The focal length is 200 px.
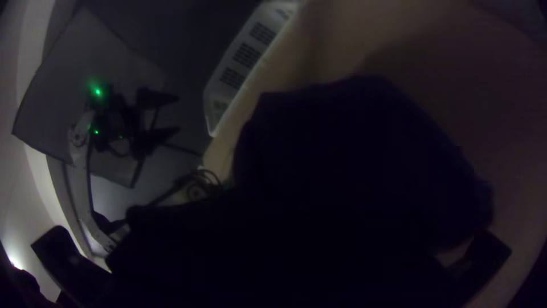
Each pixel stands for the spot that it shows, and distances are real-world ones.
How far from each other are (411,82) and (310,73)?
0.215 meters

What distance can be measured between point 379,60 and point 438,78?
10.9 cm

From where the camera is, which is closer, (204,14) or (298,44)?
(298,44)

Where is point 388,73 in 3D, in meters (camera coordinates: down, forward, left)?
(-0.087, 0.254, -0.176)

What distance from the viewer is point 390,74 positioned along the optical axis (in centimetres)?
25.2

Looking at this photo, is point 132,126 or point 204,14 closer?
point 132,126

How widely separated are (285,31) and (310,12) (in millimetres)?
96

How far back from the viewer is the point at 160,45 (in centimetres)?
94.7

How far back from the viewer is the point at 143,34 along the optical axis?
88.2 cm

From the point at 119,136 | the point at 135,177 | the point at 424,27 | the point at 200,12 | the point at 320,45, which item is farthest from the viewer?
the point at 200,12

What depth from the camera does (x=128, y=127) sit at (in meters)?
0.303

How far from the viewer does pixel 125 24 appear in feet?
2.621

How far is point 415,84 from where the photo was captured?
0.217 m

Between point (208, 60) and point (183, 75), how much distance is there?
174 mm

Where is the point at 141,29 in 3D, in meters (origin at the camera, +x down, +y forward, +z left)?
(-0.615, 0.865, 0.807)

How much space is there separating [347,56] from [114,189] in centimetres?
172.2

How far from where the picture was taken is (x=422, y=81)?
0.682ft

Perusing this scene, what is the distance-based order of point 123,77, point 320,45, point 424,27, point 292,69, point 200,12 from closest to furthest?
point 424,27 → point 320,45 → point 292,69 → point 123,77 → point 200,12

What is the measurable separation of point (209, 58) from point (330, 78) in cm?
92.8

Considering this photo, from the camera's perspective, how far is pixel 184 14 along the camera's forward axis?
0.968m

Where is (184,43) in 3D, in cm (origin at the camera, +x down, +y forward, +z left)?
(-52.4, 100.1, 53.3)

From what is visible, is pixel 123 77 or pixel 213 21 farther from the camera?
pixel 213 21

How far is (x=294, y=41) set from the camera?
478 mm
